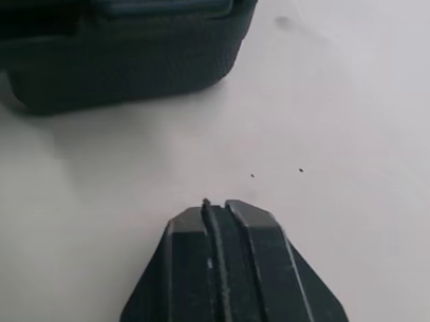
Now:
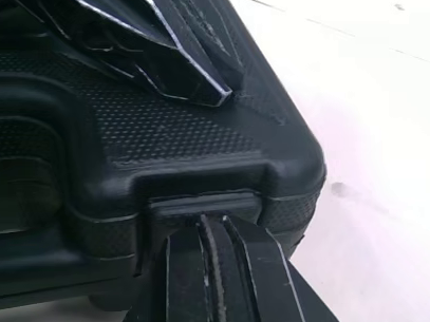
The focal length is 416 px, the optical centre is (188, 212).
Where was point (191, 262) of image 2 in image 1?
on the gripper
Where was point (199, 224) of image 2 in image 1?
on the gripper
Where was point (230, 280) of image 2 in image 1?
on the gripper
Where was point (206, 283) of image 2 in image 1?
on the gripper
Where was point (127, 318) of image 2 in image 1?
on the gripper
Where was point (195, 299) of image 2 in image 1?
on the gripper
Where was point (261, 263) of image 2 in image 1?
on the gripper
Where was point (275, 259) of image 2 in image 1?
on the gripper
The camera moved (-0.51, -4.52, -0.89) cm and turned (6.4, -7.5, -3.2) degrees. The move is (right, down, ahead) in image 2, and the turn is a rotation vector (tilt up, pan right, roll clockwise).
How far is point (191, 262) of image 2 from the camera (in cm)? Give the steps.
Match in image 1: it moves with the camera, so can't triangulate
Depth ≈ 7.1 cm
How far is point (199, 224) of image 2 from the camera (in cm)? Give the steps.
Match in image 1: it moves with the camera, so can't triangulate
Depth ≈ 8.9 cm
